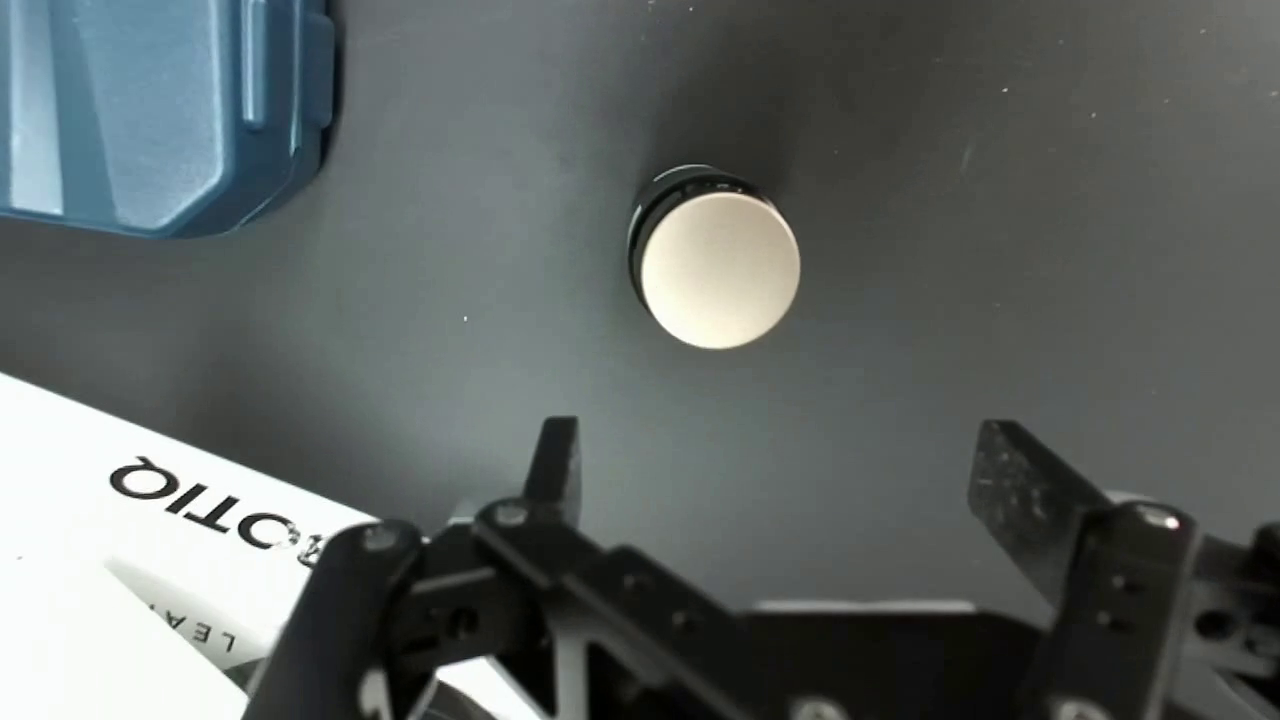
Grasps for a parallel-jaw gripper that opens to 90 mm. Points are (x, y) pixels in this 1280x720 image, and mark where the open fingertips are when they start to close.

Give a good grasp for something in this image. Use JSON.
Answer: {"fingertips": [[623, 309], [803, 203]]}

